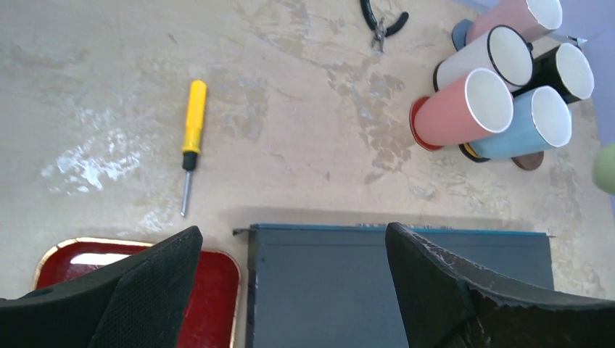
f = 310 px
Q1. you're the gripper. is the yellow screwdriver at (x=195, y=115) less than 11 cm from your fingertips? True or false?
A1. False.

